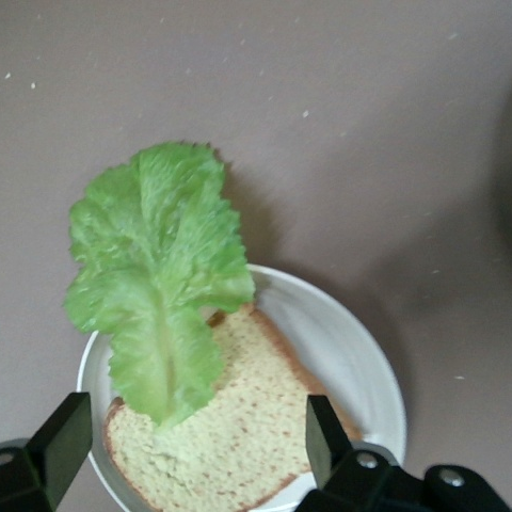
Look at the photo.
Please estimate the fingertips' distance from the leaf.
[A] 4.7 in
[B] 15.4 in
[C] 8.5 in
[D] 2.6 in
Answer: D
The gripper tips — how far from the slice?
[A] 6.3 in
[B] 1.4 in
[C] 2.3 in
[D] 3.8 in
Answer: D
